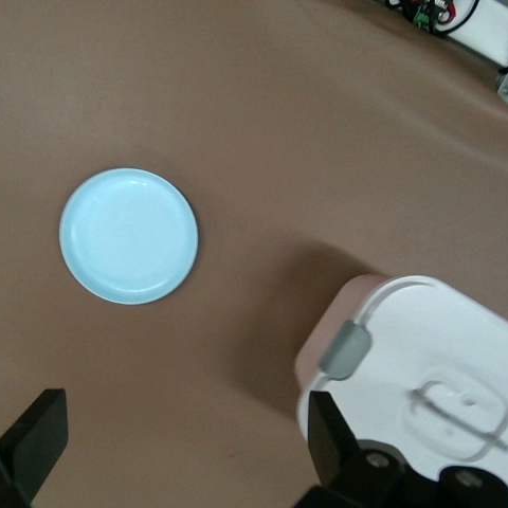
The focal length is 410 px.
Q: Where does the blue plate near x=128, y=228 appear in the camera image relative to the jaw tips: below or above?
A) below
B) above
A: B) above
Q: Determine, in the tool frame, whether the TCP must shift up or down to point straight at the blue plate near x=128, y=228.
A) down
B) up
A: B) up
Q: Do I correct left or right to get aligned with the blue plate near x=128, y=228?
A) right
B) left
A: B) left
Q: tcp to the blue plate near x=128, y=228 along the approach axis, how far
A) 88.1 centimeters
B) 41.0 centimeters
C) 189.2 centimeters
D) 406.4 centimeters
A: B) 41.0 centimeters
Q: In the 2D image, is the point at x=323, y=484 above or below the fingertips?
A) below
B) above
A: A) below
